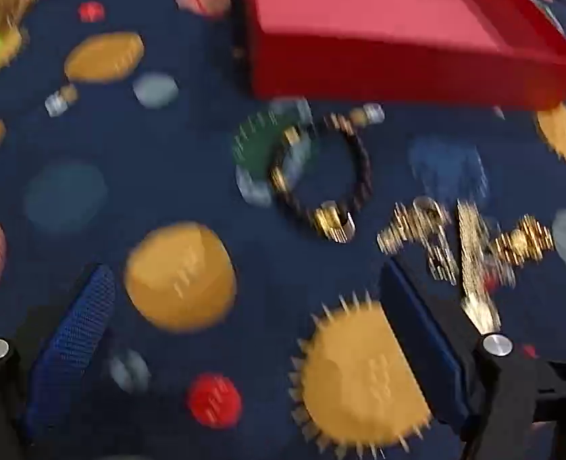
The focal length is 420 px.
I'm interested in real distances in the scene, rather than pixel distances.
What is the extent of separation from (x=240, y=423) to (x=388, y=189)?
0.134 meters

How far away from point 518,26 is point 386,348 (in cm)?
29.8

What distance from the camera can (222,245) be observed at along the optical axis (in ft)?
0.603

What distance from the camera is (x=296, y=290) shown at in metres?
0.179

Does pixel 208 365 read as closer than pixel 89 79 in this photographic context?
Yes

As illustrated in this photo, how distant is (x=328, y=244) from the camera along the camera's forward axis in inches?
7.55

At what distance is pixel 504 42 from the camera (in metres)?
0.308

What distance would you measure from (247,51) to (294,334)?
180mm

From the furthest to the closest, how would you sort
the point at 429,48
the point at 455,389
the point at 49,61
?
1. the point at 49,61
2. the point at 429,48
3. the point at 455,389

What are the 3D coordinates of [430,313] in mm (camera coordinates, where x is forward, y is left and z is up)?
(93, -35, -21)

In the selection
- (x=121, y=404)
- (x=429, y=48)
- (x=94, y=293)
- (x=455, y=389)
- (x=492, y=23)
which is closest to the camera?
(x=455, y=389)

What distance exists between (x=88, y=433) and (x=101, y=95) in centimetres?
18.2

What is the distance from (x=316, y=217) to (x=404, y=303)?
9.6cm

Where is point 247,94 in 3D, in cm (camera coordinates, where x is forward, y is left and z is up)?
(23.1, 2.0, 7.8)

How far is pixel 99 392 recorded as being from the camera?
0.144m

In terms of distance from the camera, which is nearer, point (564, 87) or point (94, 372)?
point (94, 372)

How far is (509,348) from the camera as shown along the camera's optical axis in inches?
3.07

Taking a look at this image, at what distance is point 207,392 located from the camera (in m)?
0.153

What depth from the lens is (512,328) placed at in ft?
0.599

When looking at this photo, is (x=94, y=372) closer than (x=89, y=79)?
Yes

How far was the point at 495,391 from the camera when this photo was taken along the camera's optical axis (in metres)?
0.068

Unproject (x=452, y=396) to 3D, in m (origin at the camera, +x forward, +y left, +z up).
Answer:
(0.075, -0.034, -0.035)

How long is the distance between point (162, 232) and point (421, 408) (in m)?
0.139
